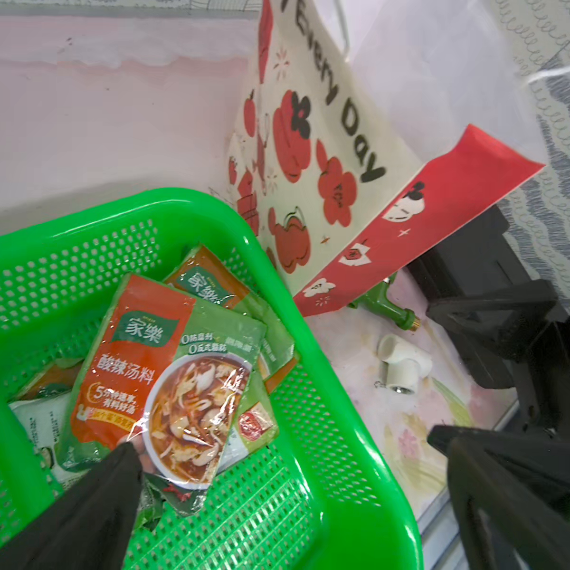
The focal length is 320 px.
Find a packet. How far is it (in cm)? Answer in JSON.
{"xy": [162, 381], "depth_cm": 25.8}
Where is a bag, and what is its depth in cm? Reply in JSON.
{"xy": [346, 203], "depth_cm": 19.2}
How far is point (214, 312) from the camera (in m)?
0.28
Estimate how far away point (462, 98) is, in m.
0.26
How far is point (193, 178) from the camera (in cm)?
39.6
